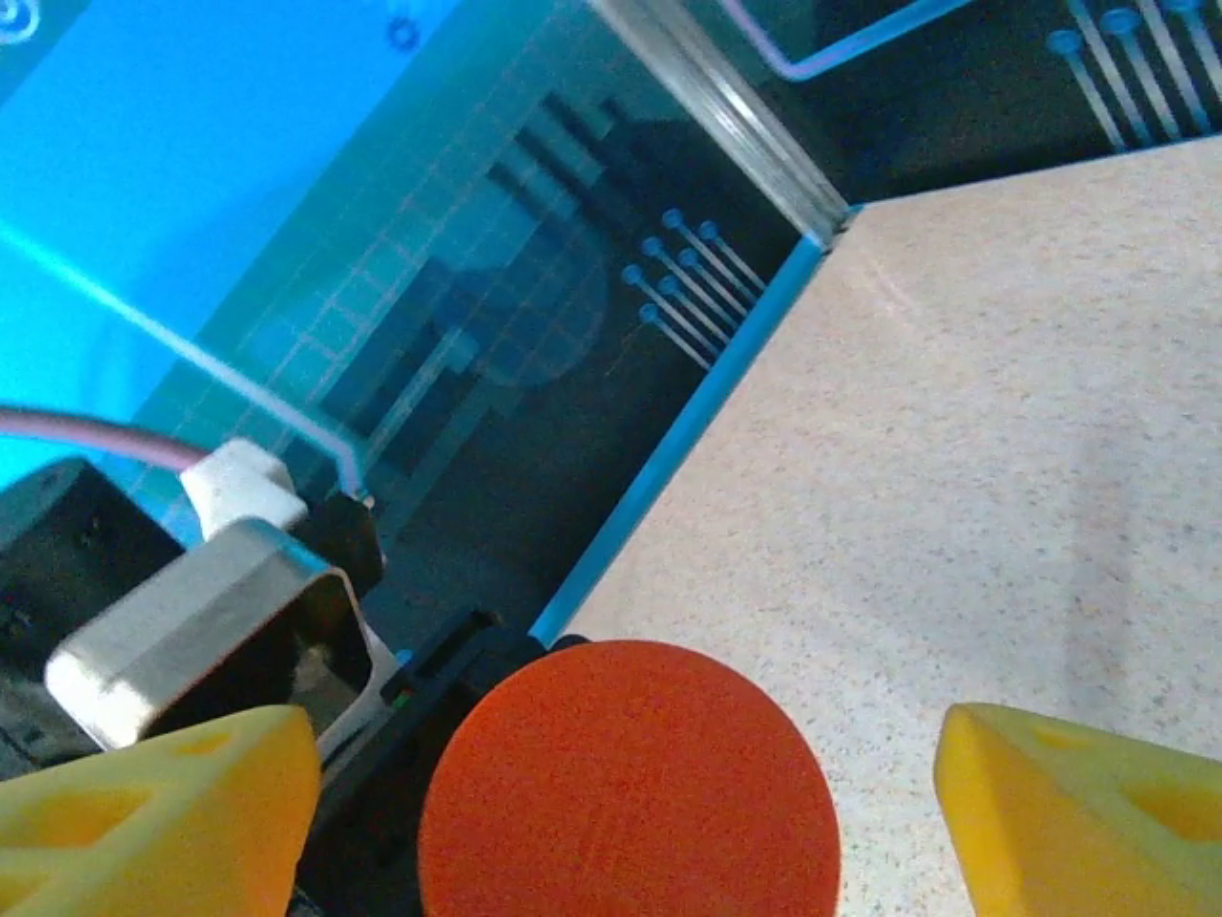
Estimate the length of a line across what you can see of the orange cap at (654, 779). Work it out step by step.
Real size ≈ 4.6 cm
Endpoints: (434, 779), (823, 779)
Apparent size = 823 - 434 = 389 px
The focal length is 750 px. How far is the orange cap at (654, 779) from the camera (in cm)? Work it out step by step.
Depth = focal length · real size / apparent size = 750 · 4.6 / 389 = 8.9 cm
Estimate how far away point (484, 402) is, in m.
0.729
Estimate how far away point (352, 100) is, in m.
0.642
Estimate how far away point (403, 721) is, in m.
0.168
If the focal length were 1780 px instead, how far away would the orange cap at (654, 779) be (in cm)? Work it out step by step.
Depth = focal length · real size / apparent size = 1780 · 4.6 / 389 = 21.0 cm
